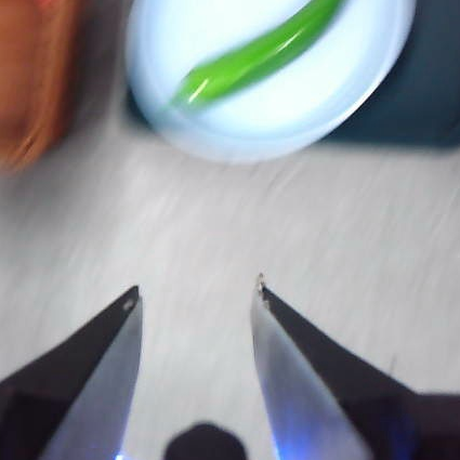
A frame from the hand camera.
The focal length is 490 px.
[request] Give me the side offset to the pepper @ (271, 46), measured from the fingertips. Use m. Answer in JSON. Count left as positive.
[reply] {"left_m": -0.049}
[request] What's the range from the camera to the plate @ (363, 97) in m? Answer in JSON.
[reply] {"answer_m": 0.312}
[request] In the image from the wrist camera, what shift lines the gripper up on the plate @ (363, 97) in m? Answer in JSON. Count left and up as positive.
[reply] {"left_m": -0.105, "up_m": 0.022}
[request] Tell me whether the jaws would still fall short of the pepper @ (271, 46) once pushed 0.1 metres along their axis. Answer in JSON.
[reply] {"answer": true}
